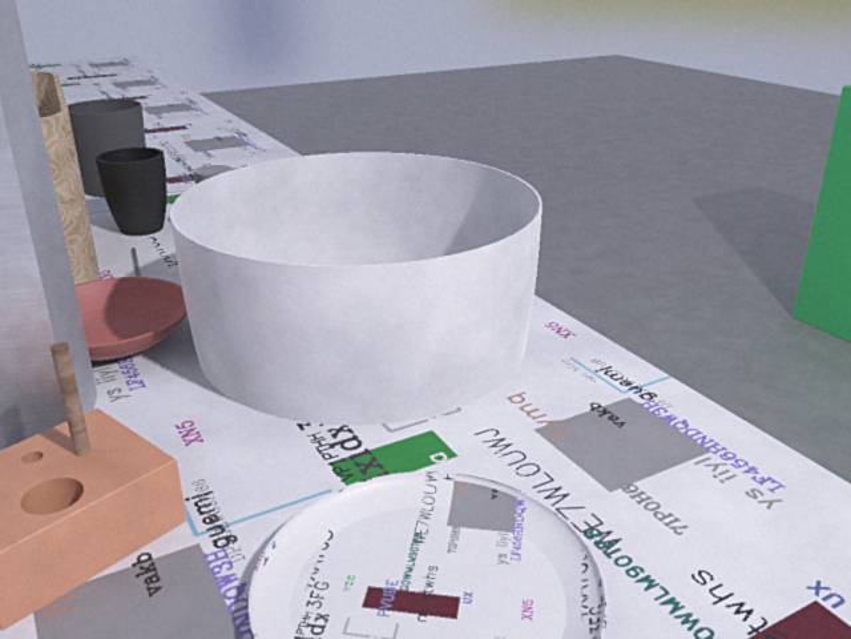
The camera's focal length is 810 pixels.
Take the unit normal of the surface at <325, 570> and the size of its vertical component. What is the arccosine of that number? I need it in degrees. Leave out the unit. 0
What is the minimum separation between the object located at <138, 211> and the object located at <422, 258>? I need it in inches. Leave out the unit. 7
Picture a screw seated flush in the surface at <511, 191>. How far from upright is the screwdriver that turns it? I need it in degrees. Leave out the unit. 90
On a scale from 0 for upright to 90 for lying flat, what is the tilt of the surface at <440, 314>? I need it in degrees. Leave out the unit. 1
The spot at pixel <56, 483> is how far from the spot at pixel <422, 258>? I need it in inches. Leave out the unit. 14
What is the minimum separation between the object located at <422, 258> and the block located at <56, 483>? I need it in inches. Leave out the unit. 3
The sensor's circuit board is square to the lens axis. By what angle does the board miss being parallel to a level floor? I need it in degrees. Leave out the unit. 64
